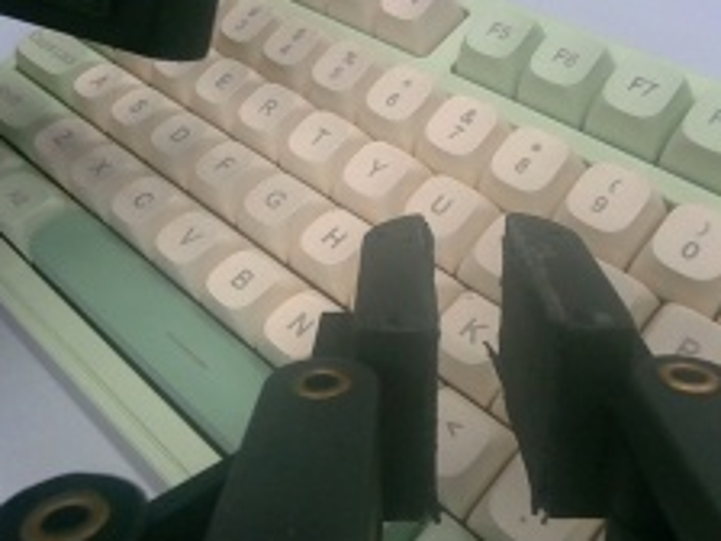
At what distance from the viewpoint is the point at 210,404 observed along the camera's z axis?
138mm

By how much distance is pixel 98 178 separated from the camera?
0.584ft

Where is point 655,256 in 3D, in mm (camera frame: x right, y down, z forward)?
(55, -3, 126)

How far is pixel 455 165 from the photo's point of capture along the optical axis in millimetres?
154

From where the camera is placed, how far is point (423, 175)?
15.5 cm

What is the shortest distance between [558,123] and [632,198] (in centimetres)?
3.1

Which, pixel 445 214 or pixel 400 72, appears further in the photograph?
pixel 400 72

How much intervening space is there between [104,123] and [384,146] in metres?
0.082

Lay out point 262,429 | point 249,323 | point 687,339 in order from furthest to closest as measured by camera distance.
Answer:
point 249,323 > point 687,339 > point 262,429

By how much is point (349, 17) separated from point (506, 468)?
0.427 feet

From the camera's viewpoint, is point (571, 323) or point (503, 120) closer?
point (571, 323)

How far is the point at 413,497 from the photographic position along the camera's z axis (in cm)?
7.7

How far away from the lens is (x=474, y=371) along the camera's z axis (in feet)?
0.418

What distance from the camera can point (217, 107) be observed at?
0.184m

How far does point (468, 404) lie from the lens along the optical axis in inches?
4.94

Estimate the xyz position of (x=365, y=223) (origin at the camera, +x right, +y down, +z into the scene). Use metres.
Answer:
(0.001, -0.010, 0.152)

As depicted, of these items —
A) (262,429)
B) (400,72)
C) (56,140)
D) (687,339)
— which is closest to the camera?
(262,429)

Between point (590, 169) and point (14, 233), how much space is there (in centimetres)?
13.7

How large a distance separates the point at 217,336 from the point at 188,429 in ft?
0.063

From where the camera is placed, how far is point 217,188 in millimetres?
167

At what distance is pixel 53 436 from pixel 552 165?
13.3 centimetres

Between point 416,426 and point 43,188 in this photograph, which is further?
point 43,188

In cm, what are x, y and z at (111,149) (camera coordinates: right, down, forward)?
(-6.3, -3.1, 18.4)
